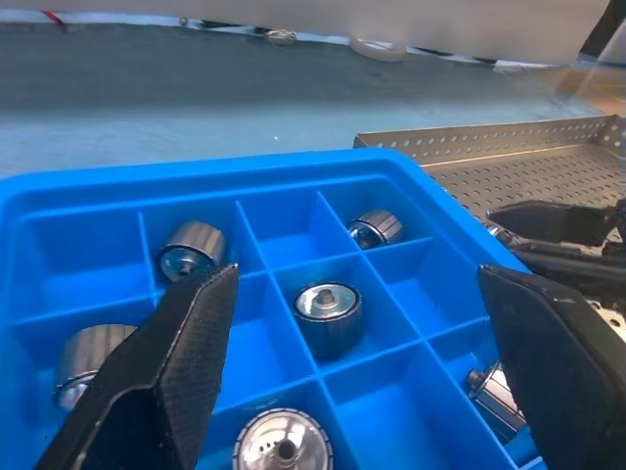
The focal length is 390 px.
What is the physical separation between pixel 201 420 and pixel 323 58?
0.566m

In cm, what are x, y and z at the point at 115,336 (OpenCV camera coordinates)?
(-7.3, 3.6, 14.2)

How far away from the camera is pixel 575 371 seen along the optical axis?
0.065 metres

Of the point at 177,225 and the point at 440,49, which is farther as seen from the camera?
the point at 440,49

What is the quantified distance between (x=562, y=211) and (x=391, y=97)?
29.2 centimetres

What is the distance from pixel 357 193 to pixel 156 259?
0.409 feet

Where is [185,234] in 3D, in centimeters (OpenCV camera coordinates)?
(-6.1, -0.2, 18.6)

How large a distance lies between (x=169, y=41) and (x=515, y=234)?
48.1cm

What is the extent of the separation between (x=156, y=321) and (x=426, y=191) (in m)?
0.181

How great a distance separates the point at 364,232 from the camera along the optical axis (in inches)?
8.73

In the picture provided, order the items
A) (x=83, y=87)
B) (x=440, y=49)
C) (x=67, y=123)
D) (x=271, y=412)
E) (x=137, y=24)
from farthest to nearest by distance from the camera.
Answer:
1. (x=440, y=49)
2. (x=137, y=24)
3. (x=83, y=87)
4. (x=67, y=123)
5. (x=271, y=412)

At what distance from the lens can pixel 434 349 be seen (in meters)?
0.174

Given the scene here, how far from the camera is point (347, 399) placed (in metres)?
0.167

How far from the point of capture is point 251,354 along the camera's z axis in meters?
0.180

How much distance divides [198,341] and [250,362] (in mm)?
109

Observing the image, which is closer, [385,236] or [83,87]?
[385,236]

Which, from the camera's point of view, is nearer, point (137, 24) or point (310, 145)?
point (310, 145)

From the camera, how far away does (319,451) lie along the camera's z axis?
129 mm

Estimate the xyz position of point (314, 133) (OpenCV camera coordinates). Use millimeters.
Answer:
(2, -100, 366)

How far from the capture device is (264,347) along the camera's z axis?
0.603 ft

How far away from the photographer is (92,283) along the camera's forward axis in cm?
18.9

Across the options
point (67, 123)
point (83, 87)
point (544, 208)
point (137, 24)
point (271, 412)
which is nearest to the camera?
point (271, 412)

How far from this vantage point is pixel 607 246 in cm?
21.9
